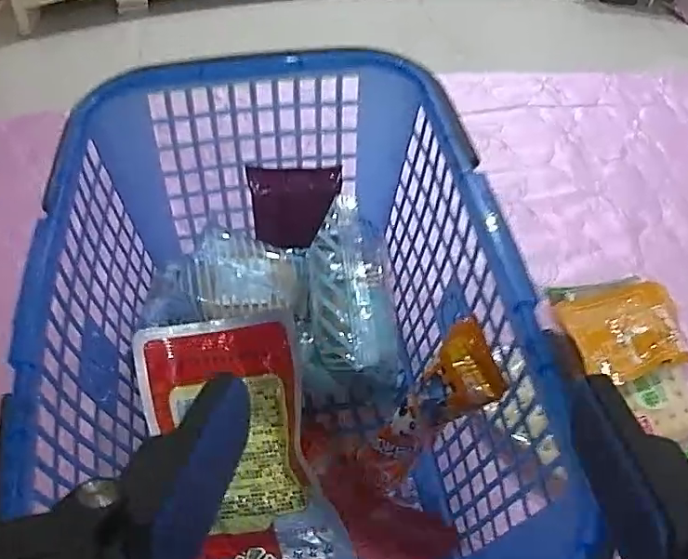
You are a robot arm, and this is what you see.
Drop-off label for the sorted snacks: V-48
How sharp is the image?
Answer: Somewhat soft and grainy
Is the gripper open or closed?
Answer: Wide open
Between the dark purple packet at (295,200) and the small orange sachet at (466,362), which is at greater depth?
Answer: the dark purple packet
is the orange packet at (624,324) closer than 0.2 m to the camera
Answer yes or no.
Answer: no
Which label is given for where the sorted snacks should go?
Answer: The sorted snacks should go to V-48.
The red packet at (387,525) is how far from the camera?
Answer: 0.246 m
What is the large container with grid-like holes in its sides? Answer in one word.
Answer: Basket
